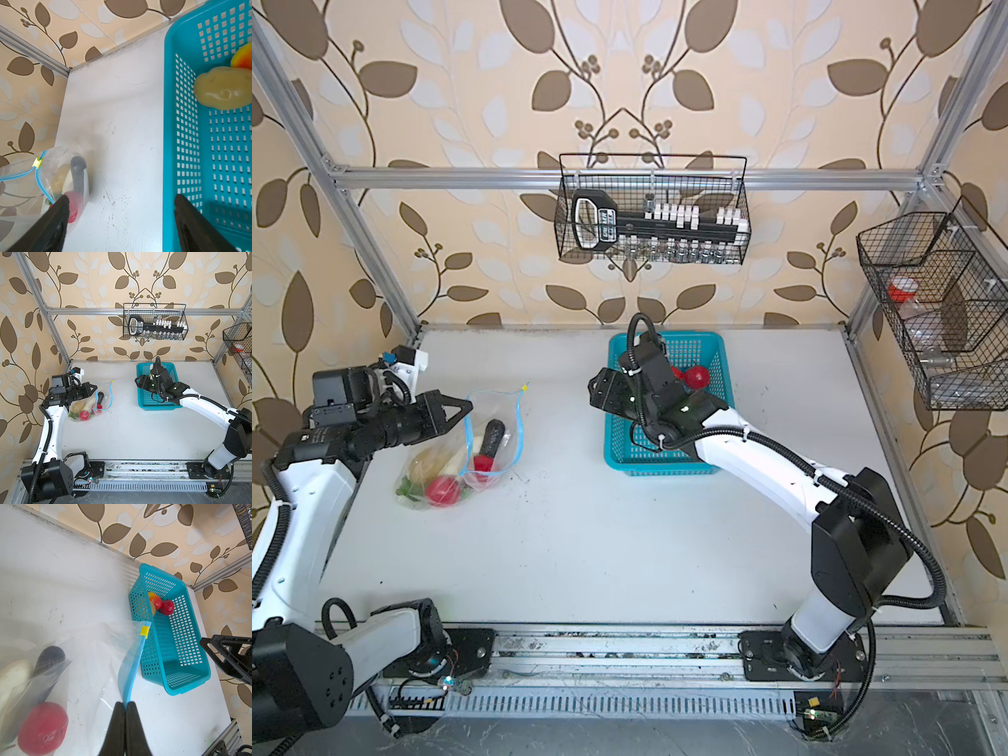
Measured at the fingertips, my distance to the turquoise perforated basket at (x=168, y=108) is 15.2 centimeters.
Centering the claw on the potato at (x=228, y=88) means moving it 16.4 centimeters right and 3.4 centimeters up.
In this image, the depth of the potato at (x=228, y=88) is roughly 21.5 centimeters.
